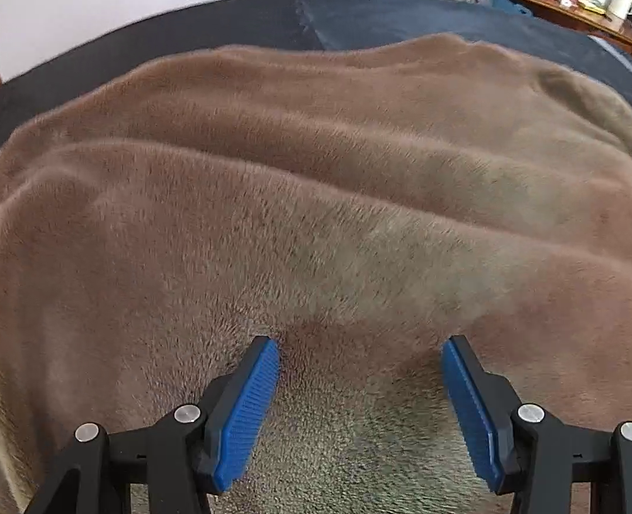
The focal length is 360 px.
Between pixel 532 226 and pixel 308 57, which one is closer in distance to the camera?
pixel 532 226

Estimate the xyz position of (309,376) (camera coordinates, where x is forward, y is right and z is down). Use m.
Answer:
(0.120, -0.003, 0.041)

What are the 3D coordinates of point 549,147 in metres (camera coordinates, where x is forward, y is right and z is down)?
(0.193, 0.150, -0.071)

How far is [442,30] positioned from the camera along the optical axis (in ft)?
1.027

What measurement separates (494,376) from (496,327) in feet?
0.149

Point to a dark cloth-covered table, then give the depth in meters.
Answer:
(413, 11), 0.334 meters

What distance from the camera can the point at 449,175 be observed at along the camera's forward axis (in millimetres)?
170

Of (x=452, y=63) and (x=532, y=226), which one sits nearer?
(x=532, y=226)

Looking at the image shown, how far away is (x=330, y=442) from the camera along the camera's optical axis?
10.8cm

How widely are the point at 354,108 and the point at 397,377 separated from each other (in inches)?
6.11

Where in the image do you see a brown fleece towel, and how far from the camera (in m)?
(343, 200), 0.157 m

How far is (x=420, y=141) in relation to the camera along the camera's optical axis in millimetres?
185

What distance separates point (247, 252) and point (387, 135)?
4.00 inches

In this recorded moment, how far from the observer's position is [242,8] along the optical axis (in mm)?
324

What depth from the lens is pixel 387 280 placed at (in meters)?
0.138

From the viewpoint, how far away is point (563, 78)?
0.243 metres

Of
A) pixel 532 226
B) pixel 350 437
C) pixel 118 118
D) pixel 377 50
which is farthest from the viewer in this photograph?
pixel 377 50

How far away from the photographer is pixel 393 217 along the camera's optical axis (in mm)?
153

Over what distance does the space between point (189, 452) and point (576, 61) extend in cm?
53.9
